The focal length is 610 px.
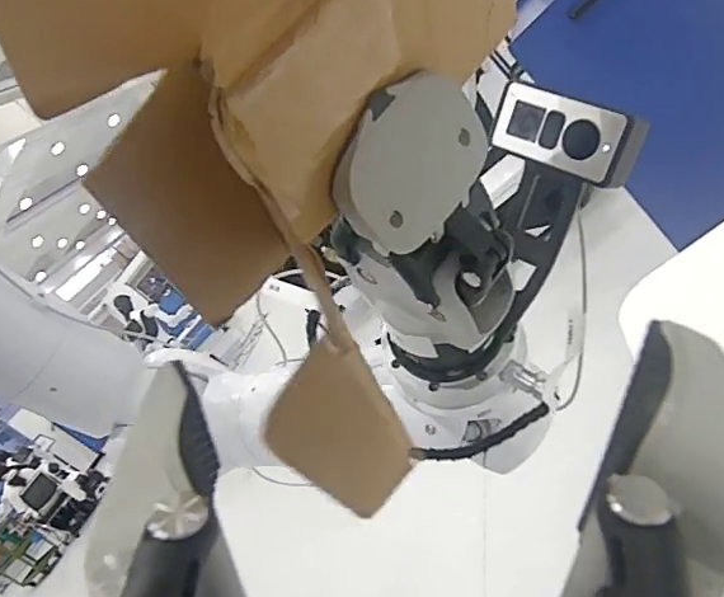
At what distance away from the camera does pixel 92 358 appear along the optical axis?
0.49 metres

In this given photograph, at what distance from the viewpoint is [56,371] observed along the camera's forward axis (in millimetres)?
474

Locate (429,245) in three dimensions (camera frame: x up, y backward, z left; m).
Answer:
(0.020, -0.232, -0.029)

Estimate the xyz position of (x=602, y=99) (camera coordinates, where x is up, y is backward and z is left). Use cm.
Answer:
(44.2, -138.7, -55.4)

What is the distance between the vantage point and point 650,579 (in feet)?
0.23

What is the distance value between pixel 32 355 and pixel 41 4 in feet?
1.42

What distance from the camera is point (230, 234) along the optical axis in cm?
17.2

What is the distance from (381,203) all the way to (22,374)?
1.253ft

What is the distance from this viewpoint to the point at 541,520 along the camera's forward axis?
5.157 feet

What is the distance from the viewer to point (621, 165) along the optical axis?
27.7 centimetres

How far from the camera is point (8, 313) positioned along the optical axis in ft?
1.48

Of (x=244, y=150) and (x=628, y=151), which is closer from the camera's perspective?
(x=244, y=150)

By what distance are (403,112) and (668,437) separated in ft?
0.46

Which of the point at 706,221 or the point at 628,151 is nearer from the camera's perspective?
the point at 628,151

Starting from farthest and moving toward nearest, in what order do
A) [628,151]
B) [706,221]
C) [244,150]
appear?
[706,221] > [628,151] > [244,150]

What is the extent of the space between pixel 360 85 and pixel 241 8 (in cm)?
6.0

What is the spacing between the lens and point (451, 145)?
0.704 feet

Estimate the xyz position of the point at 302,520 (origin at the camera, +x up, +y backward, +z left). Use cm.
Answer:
(-92.9, -250.7, 21.1)

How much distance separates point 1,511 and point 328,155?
5.21 metres

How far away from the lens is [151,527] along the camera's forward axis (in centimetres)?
8.6

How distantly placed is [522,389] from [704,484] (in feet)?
0.75

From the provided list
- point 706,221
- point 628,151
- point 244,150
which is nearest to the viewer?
point 244,150
